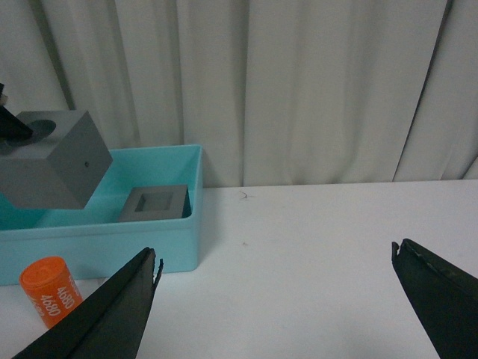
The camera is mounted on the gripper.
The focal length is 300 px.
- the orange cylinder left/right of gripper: left
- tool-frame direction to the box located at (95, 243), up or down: down
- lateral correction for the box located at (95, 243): left
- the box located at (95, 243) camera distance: 38.1 centimetres
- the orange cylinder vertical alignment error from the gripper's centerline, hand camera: 18.0 centimetres down
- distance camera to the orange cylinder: 31.5 centimetres
